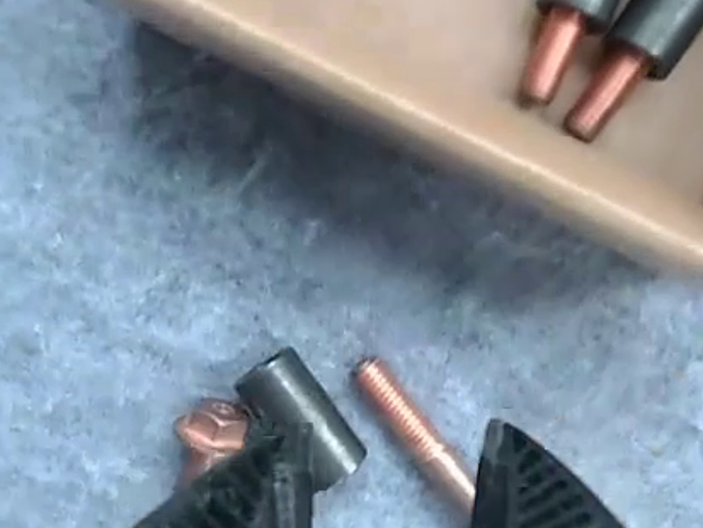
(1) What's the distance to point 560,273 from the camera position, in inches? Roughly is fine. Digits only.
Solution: 8
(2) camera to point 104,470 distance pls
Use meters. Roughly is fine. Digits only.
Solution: 0.20
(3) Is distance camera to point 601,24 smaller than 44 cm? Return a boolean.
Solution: True
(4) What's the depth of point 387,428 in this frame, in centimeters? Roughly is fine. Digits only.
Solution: 20
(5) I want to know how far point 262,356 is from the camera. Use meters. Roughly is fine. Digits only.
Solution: 0.20
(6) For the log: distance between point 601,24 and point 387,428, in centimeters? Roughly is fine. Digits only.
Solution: 11
